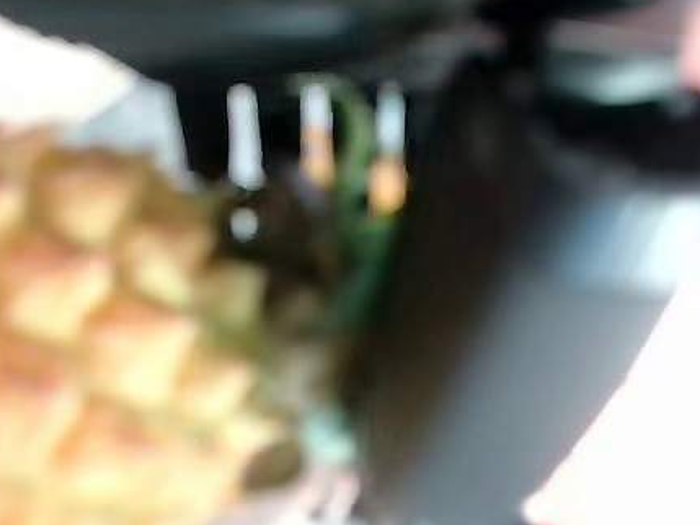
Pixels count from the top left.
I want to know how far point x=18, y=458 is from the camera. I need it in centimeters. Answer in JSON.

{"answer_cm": 7.9}

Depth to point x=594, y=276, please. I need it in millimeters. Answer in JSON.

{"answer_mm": 63}

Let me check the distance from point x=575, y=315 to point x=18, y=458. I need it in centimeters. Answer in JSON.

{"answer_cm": 8.7}

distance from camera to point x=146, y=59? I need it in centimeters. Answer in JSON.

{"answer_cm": 6.5}

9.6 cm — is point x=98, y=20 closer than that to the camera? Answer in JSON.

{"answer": true}

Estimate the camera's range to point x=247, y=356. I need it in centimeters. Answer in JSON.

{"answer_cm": 9.6}

